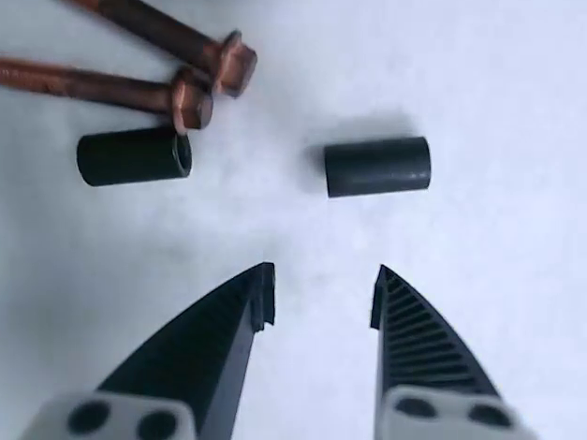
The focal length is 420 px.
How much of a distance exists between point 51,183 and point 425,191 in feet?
0.46

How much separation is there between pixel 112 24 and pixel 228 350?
0.11 metres

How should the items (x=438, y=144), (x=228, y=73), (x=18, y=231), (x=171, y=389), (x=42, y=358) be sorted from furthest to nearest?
(x=42, y=358) > (x=18, y=231) > (x=438, y=144) > (x=228, y=73) > (x=171, y=389)

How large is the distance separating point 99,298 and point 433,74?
0.16 meters

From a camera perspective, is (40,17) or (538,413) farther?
(538,413)

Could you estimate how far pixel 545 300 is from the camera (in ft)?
0.57

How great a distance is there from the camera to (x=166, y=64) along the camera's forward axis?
13.8cm

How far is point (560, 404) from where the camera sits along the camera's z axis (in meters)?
0.20

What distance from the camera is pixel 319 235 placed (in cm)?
16.4

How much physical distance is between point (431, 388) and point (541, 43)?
11.1 cm

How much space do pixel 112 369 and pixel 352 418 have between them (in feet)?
0.39

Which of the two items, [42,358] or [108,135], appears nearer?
[108,135]

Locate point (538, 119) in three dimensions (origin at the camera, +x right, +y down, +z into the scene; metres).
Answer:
(0.082, -0.034, 0.140)

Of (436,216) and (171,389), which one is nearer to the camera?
(171,389)

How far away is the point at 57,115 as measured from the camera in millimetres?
148

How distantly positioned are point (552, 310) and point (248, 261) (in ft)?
0.42

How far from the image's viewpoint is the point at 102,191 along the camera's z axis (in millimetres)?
160

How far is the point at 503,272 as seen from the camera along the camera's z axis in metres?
0.17

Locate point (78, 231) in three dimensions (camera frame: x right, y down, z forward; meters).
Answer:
(-0.085, 0.005, 0.169)

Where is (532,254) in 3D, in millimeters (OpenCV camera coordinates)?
(93, 13, 163)

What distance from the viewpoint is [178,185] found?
15.8cm

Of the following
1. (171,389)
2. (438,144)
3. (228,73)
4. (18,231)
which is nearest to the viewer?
(171,389)

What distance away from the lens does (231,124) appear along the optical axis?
14.6 centimetres
